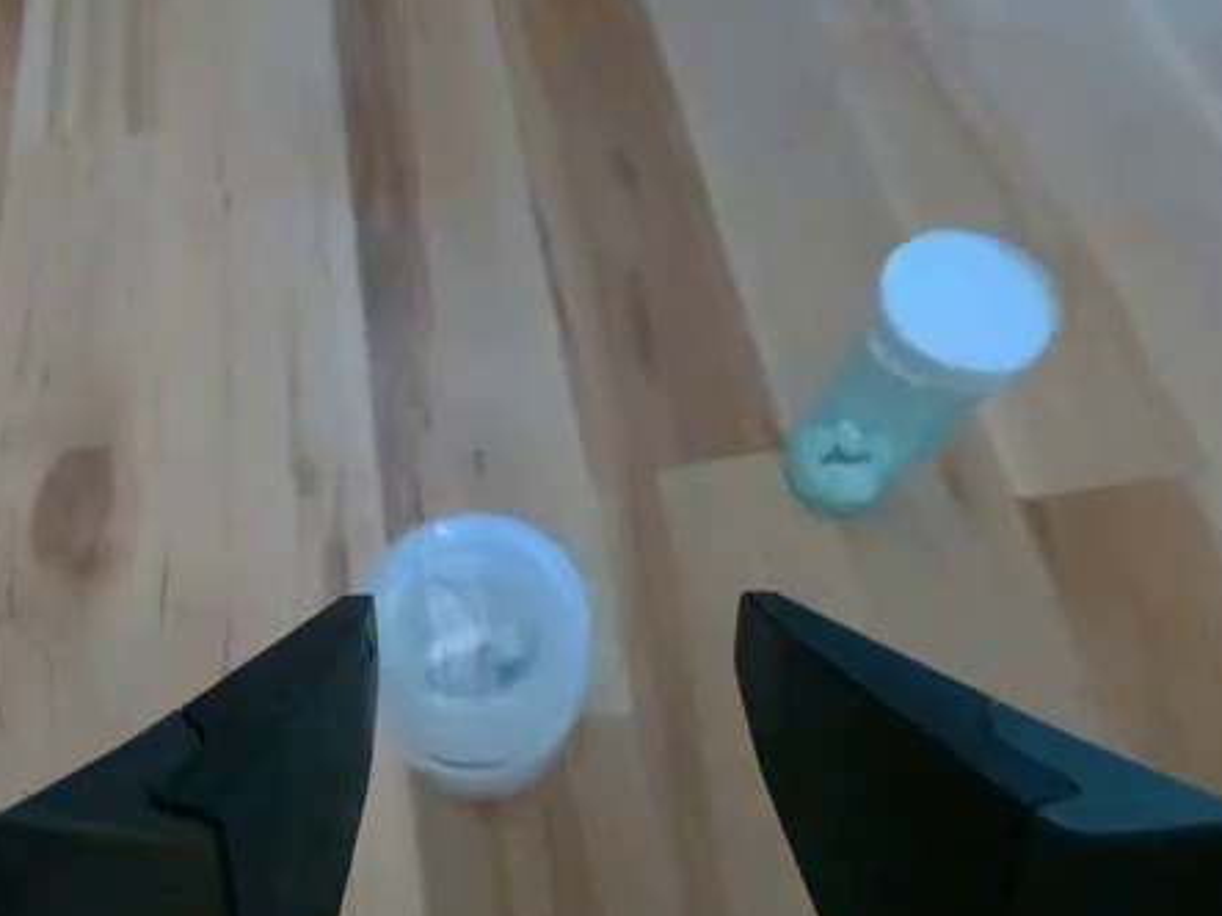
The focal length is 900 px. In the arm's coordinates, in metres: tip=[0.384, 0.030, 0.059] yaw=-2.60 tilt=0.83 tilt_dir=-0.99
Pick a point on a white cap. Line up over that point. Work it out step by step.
White cap: pixel (969, 299)
Where the gripper would land: (562, 732)
Offset right in the image ≈ 0.062 m
Offset up in the image ≈ 0.053 m
Image right, in the arm's axes = (cos(yaw), sin(yaw)) = (cos(-2.60), sin(-2.60)) = (-0.857, -0.516)
Image up, in the arm's axes = (-sin(yaw), cos(yaw)) = (0.516, -0.857)
Move = offset right × image right + offset up × image up = 0.062 × (-0.857, -0.516) + 0.053 × (0.516, -0.857) = (-0.026, -0.077) m
New position = tip + move = (0.384, 0.030) + (-0.026, -0.077) = (0.358, -0.047) m
Distance to move = √((-0.026)² + (-0.077)²) = 0.081 m
Lined up before the move (within 0.02 m)? 0.081 ≥ 0.02, so no
